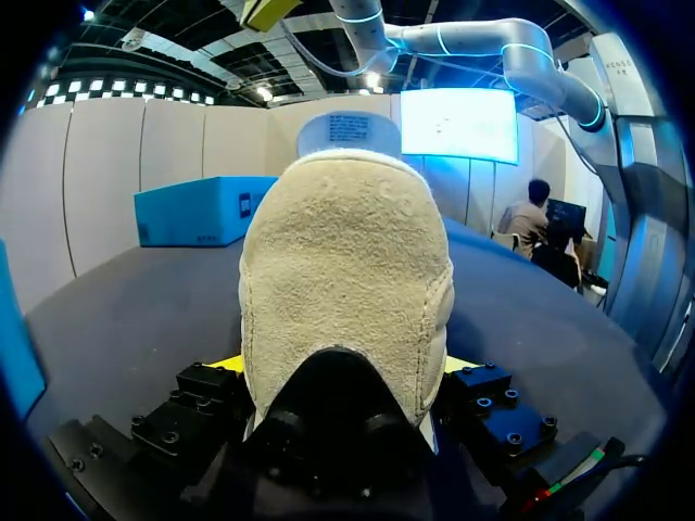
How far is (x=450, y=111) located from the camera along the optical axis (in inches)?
57.65

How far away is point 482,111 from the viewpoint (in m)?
1.280

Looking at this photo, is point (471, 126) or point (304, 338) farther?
point (471, 126)

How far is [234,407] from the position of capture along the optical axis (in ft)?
0.232

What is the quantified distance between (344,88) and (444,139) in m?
4.634

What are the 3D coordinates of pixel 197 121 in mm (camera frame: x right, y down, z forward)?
(-1592, -1555, 1712)

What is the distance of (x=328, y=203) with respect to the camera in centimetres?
7.0

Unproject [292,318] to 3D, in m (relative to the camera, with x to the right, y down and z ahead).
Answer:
(-0.017, 0.017, 0.071)

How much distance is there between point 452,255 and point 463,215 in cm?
193.7

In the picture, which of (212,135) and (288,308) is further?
(212,135)

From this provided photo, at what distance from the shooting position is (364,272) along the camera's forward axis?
0.233ft

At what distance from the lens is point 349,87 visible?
4457mm

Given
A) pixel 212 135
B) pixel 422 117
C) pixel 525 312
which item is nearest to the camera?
pixel 525 312

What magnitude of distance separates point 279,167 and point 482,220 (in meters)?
2.311

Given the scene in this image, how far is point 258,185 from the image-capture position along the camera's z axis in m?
0.544

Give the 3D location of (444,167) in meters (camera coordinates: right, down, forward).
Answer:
(0.949, -0.940, 1.912)

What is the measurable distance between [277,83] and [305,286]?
6.189m

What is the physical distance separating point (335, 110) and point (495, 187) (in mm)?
1833

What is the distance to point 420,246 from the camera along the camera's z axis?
7.3cm

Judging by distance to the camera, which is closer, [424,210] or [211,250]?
[424,210]

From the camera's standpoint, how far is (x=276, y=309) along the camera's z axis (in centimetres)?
7.3

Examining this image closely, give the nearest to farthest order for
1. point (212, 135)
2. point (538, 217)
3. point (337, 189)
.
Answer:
point (337, 189), point (538, 217), point (212, 135)
